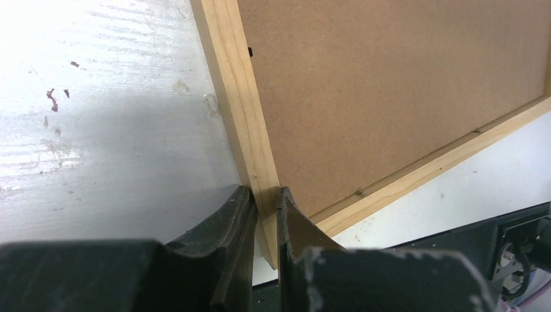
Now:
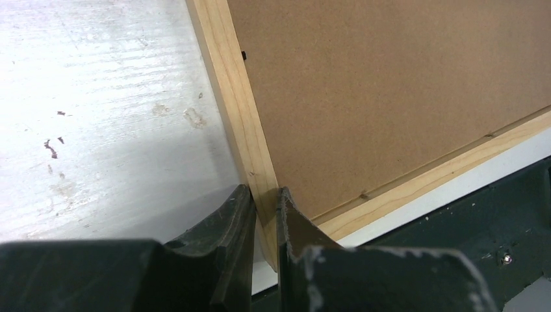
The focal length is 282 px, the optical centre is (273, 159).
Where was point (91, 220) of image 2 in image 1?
[77, 186]
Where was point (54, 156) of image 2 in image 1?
[55, 109]
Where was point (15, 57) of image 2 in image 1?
out of view
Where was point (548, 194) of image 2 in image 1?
[496, 249]
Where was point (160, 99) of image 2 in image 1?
[184, 77]
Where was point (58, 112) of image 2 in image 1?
[72, 62]
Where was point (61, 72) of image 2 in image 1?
[86, 20]
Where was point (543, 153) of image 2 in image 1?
[501, 212]
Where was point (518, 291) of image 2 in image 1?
out of view
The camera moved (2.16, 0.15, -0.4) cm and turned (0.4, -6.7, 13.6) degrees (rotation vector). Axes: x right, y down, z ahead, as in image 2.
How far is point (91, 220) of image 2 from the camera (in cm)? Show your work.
Match in image 1: (77, 186)
Lens distortion: small
With the camera's turn undone = (77, 186) rotated by (-0.4, 6.7, -13.6) degrees = (133, 225)
Shift in x = 133 - 91 = 42 px
Pixels from centre = 133 - 273 = -140 px
Depth = (focal length * move right - pixels from centre * move ahead) / shift = (282 * 2.16 - (-140) * (-0.4)) / 42 = (609.12 - 56) / 42 = 553.12 / 42 = 13.2 cm
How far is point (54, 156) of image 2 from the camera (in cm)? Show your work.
Match in image 1: (55, 109)
Lens distortion: small
With the camera's turn undone = (55, 109) rotated by (-0.4, 6.7, -13.6) degrees = (99, 160)
Shift in x = 99 - 54 = 45 px
Pixels from centre = 99 - 273 = -174 px
Depth = (focal length * move right - pixels from centre * move ahead) / shift = (282 * 2.16 - (-174) * (-0.4)) / 45 = (609.12 - 69.6) / 45 = 539.52 / 45 = 12.0 cm
